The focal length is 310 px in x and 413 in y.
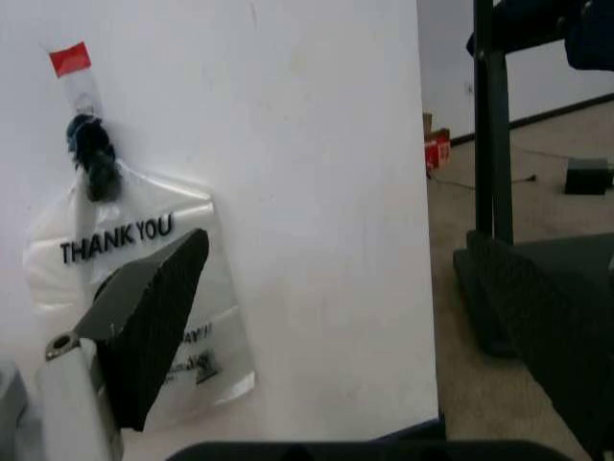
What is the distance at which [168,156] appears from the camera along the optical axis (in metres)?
0.487

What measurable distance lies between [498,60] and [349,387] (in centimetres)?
72.1

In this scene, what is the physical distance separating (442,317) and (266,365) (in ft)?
2.197

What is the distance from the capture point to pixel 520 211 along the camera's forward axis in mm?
1519

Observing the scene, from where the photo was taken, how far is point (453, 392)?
2.523 feet

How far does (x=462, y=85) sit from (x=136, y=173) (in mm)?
2558

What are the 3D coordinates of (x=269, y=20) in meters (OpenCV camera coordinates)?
(-0.050, -0.236, 0.463)

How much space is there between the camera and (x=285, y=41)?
0.472 meters

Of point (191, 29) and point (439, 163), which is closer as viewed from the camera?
point (191, 29)

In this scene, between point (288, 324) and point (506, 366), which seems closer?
point (288, 324)

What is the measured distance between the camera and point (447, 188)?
1.923m

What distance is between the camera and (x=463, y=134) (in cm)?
248.0

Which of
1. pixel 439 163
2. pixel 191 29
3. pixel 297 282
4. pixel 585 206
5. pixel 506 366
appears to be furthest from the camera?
pixel 439 163

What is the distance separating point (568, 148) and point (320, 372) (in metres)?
2.284

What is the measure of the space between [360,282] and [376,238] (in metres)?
0.068

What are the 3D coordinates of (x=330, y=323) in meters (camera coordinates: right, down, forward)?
(0.052, 0.127, 0.580)

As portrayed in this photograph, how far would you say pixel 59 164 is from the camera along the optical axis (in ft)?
1.545

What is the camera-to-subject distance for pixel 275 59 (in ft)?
1.559

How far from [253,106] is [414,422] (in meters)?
0.571

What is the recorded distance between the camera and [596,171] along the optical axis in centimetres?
146.1

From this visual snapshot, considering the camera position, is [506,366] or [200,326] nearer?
[200,326]

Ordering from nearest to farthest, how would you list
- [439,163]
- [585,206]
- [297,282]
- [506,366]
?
[297,282] < [506,366] < [585,206] < [439,163]

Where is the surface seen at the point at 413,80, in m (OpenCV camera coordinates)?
(0.180, -0.185, 0.506)
